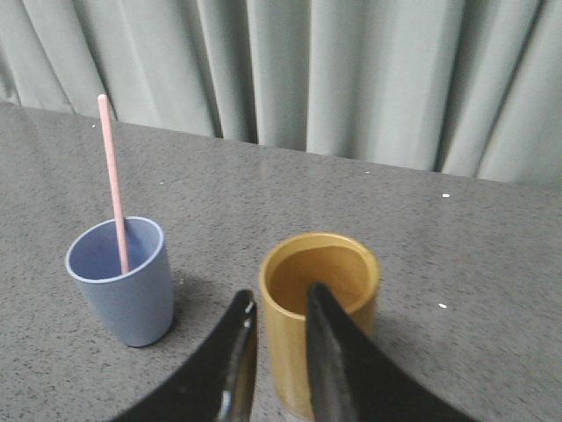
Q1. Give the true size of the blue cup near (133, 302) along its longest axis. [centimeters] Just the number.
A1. 11.5

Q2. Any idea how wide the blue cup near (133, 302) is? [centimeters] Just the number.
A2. 6.9

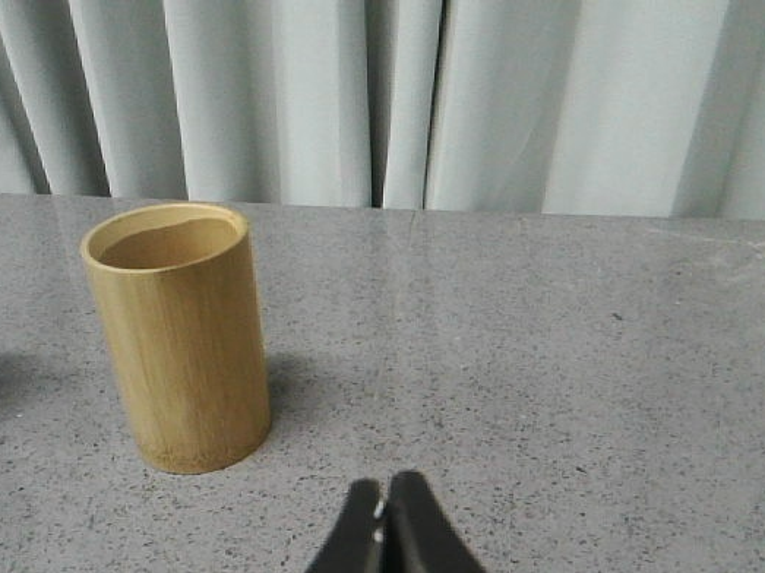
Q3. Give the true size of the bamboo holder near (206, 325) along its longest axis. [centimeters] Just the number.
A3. 14.7

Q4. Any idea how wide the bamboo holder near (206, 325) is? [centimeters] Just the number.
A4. 7.6

